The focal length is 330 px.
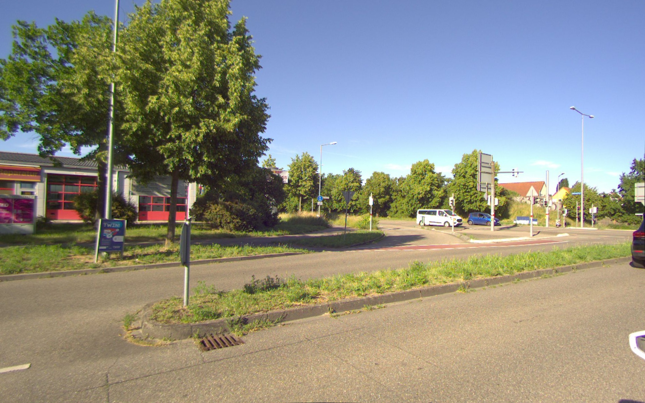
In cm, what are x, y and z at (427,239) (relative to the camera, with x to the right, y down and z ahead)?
(592, 199, 1919)

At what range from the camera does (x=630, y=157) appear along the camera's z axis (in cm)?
6322

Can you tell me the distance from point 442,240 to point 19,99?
20738 mm

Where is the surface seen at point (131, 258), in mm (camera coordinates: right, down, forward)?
(-5537, 1495, 9448)

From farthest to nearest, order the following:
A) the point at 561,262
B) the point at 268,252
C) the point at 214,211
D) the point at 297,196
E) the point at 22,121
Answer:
the point at 297,196 > the point at 214,211 > the point at 22,121 > the point at 268,252 > the point at 561,262

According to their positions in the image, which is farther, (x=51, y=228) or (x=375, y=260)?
(x=51, y=228)

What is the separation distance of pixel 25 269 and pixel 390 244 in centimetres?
1365

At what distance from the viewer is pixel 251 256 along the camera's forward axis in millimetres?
11624

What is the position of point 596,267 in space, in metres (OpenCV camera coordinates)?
(7.60, 1.70, 9.26)

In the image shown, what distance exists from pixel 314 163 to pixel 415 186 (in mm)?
30926

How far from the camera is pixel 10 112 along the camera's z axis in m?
14.2

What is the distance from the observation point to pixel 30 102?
13930mm

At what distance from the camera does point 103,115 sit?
34.4 ft

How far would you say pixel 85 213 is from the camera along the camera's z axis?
1698 centimetres

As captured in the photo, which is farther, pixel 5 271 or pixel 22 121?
pixel 22 121

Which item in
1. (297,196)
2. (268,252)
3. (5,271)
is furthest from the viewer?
(297,196)

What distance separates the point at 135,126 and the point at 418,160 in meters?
64.3

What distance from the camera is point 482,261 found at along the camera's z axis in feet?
28.6

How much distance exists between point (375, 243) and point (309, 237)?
3492 mm

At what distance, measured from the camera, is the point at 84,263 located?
873 cm

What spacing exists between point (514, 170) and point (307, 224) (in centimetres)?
2271

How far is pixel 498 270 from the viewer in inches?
304
